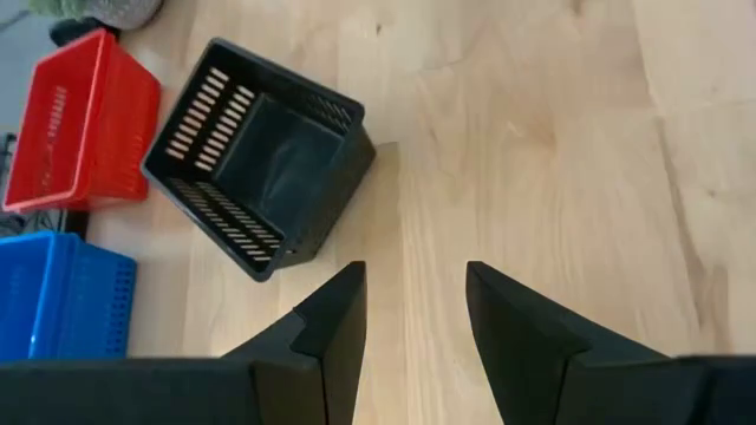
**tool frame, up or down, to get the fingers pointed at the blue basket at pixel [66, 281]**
down

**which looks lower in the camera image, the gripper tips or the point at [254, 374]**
the point at [254, 374]

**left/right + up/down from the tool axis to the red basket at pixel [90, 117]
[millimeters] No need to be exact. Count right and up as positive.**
-247, 26

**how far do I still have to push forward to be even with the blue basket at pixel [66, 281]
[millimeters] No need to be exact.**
150

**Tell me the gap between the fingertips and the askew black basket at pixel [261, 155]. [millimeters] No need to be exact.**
226

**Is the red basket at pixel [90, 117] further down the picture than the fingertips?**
no

